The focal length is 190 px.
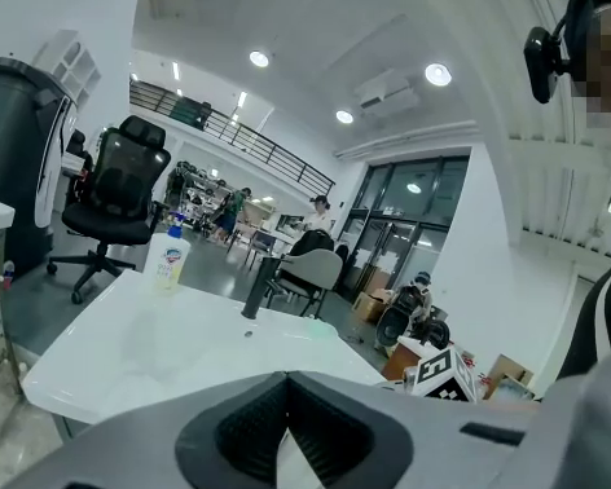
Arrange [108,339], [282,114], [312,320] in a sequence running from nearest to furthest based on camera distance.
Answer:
1. [108,339]
2. [312,320]
3. [282,114]

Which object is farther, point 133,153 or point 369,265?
point 369,265

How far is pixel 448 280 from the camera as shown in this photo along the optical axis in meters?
3.120

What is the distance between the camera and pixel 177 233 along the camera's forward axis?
1.271 feet

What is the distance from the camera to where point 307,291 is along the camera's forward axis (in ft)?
5.032

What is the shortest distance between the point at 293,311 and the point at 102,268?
1.902 metres

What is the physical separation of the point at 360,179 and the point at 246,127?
13.020ft

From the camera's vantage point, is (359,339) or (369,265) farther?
(369,265)

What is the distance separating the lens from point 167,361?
224mm

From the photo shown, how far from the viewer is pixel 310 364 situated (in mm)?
432

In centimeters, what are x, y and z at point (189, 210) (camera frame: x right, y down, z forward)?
(-328.1, -107.2, 507.4)

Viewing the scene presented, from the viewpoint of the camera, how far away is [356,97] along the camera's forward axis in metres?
4.835

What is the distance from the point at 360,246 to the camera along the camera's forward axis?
18.192ft

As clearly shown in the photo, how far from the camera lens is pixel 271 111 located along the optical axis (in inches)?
231.99

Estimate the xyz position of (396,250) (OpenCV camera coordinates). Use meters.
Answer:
(2.210, 0.102, 4.608)

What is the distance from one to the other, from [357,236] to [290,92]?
475.8cm

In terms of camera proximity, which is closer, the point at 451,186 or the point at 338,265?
the point at 338,265

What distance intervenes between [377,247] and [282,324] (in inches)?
192.16

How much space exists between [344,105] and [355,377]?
661.1cm

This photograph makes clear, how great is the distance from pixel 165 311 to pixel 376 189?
6.393 metres

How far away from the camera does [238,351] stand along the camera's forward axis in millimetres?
360

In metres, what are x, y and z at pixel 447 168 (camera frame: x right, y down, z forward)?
(3.470, -1.931, 4.283)

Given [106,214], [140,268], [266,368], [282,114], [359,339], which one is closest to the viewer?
[266,368]
